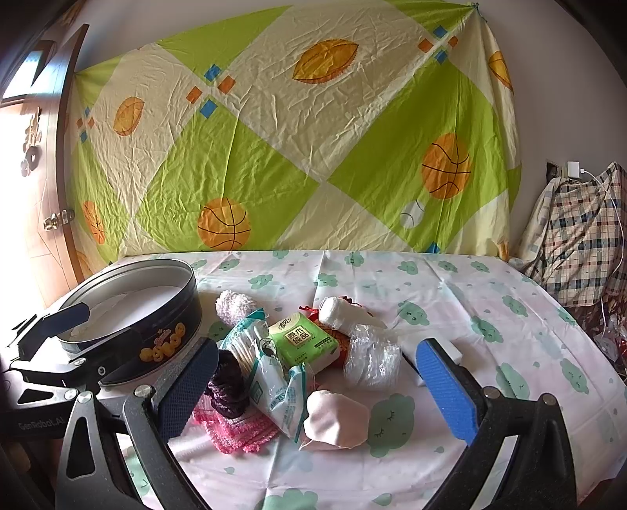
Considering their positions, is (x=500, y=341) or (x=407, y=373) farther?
(x=500, y=341)

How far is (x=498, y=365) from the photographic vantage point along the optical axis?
0.679ft

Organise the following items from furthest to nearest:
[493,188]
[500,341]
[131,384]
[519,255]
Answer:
[519,255] > [493,188] > [500,341] > [131,384]

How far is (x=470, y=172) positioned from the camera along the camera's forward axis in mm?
454

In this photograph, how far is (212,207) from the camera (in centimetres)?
53.4

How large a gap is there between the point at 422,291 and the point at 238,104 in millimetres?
543

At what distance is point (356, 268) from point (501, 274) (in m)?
0.338

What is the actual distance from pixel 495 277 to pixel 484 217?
0.162 m

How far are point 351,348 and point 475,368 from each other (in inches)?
5.89

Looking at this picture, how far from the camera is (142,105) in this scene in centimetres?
41.1

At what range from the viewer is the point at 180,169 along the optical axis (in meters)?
0.492

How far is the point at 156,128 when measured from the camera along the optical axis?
0.443 m

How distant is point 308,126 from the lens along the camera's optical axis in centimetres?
44.5

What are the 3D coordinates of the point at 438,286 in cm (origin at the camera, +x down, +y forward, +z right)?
(2.9, 39.8, 22.2)

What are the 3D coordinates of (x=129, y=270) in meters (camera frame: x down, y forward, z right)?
(0.001, 0.375, -0.373)

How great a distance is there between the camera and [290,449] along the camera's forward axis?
15.5cm

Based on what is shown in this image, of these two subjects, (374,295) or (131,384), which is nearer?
(131,384)

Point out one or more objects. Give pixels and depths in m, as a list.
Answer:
- cloud-print table (451,298): 0.358 m
- purple velvet scrunchie (227,387): 0.159 m
- round dark tin (157,337): 0.228 m
